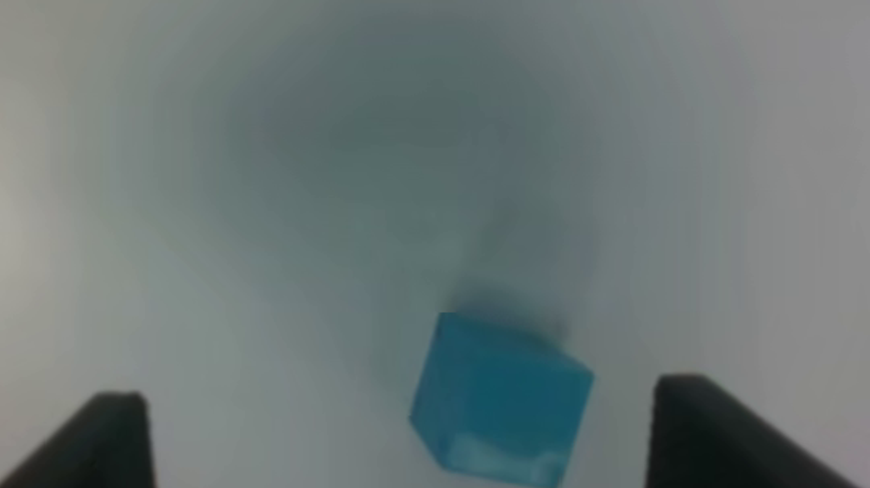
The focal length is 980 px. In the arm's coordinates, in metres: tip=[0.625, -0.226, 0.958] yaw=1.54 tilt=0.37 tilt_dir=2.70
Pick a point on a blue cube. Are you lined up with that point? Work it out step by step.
Blue cube: pixel (500, 405)
Where the gripper would land: (251, 243)
Error right in the picture: about 0.071 m
Error up in the picture: about -0.046 m
Picture right, in the arm's axes = (cos(yaw), sin(yaw)) = (cos(1.54), sin(1.54)) = (0.031, 1.000)
Picture up, in the arm's axes = (-sin(yaw), cos(yaw)) = (-1.000, 0.031)
Move = error right * picture right + error up * picture up = 0.071 * (0.031, 1.000) + (-0.046) * (-1.000, 0.031) = (0.048, 0.070) m
Target = tip + move = (0.625, -0.226) + (0.048, 0.070) = (0.673, -0.156) m
Length of the move = sqrt(0.048^2 + 0.070^2) = 0.085 m
Lined up (within 0.02 m)? 0.085 >= 0.02, so no
